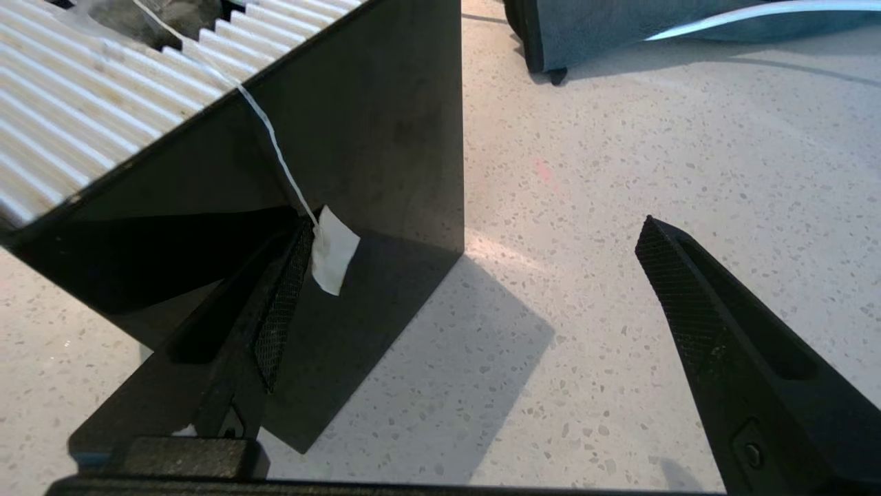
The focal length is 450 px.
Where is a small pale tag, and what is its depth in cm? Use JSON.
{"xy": [334, 243], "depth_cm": 14.2}
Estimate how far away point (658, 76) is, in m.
0.333
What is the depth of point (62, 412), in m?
0.205
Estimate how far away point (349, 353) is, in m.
0.184
